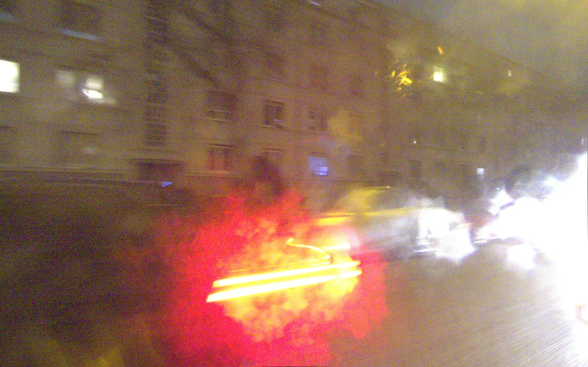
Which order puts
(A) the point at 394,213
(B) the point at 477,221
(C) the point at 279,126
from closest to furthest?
(A) the point at 394,213 < (B) the point at 477,221 < (C) the point at 279,126

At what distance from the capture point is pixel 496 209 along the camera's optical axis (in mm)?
9053

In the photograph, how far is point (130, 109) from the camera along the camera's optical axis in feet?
51.2

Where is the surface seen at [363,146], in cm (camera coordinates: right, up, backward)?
(534, 300, -2372)

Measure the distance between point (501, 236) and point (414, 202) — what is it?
4.43 meters

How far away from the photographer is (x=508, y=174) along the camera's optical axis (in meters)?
27.2

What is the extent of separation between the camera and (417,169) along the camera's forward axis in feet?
89.3

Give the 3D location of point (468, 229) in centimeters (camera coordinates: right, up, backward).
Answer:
(479, -118, -837)

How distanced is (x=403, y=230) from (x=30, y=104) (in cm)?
1645

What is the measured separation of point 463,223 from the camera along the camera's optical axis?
8.44m

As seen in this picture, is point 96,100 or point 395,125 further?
point 395,125

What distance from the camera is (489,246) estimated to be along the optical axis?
299 inches

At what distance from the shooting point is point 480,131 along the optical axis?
32.3 metres

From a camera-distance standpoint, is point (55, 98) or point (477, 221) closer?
point (477, 221)

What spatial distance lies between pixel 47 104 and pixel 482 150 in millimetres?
36672

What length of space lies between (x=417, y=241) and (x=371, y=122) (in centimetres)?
1865

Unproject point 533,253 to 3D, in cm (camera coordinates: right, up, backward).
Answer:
(525, -145, -668)

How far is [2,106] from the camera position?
13.0 m

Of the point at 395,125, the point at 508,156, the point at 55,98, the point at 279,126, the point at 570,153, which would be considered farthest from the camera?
the point at 570,153

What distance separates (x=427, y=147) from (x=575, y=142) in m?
9.99

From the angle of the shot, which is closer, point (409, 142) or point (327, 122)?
point (327, 122)

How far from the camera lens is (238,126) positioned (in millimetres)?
9814

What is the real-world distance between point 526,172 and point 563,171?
24.6 m
